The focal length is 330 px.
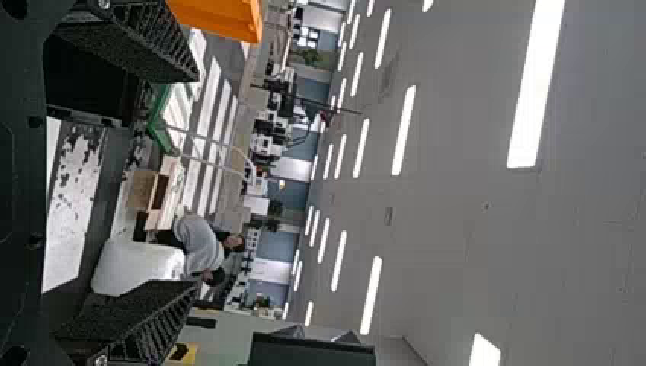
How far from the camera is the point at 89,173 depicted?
200.2cm

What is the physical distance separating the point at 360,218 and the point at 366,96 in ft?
9.953

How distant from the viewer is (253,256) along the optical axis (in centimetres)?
1255.8

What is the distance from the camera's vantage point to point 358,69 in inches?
353.30

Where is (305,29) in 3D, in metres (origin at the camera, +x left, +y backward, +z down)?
(0.741, -13.791, -6.359)

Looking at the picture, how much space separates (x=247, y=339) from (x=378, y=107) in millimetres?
4976

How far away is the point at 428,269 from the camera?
3.195 meters

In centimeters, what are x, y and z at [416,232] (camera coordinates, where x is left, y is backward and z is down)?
(-103.2, -364.8, 56.4)

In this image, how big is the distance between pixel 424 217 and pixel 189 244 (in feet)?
7.818

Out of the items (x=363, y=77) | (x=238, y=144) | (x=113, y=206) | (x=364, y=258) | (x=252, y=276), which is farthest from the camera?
(x=252, y=276)

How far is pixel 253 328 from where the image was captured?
9.216ft

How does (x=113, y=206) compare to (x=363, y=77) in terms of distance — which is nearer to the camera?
(x=113, y=206)

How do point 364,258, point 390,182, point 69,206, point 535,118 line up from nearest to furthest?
point 69,206, point 535,118, point 390,182, point 364,258

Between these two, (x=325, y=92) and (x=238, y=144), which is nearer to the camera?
(x=238, y=144)

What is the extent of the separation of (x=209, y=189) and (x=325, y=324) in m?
3.712

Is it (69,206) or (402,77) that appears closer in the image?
(69,206)

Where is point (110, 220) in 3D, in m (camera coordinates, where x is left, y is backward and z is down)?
(1.553, -2.395, 0.284)

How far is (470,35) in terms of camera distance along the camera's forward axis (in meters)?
3.421

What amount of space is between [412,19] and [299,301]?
857.1cm

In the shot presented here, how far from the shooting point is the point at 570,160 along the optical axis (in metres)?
1.834

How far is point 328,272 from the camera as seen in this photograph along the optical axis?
7605mm

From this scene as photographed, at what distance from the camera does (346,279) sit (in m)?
6.081

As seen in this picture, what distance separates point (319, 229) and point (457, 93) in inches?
290.16
